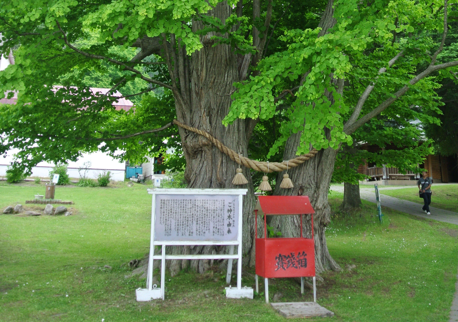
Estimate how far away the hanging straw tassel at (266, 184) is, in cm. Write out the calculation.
Edge pixels: (265, 175), (265, 191)
True span ≈ 27.4 cm
Span in the image = 191 - 175 = 16 px
Focal length ≈ 390 px
Distance = focal length · true span / span in the image = 390 · 27.4 / 16 = 667.9 cm
